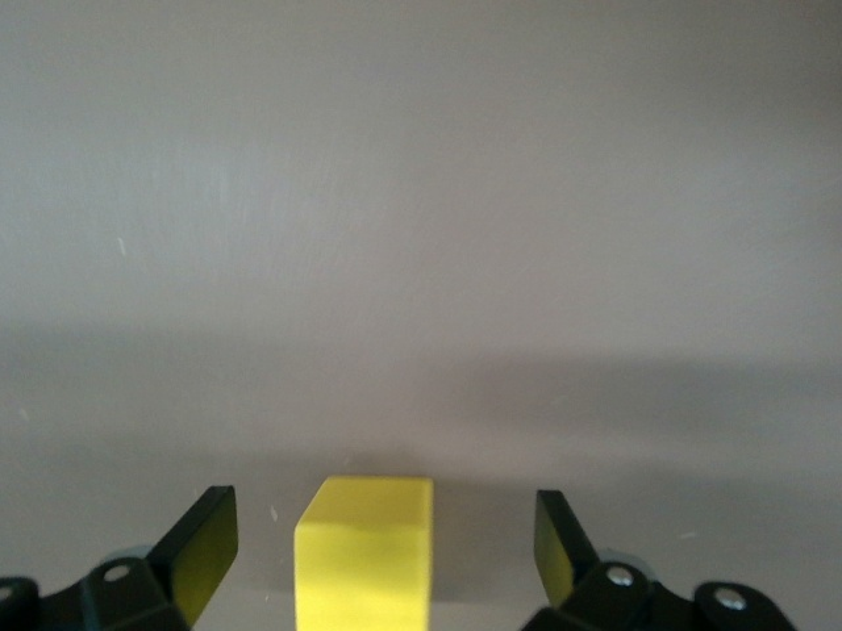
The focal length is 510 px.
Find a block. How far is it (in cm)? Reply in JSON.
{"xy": [366, 552], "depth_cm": 18.5}
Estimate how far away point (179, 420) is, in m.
0.24
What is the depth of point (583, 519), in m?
0.23
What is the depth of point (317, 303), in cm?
23.3
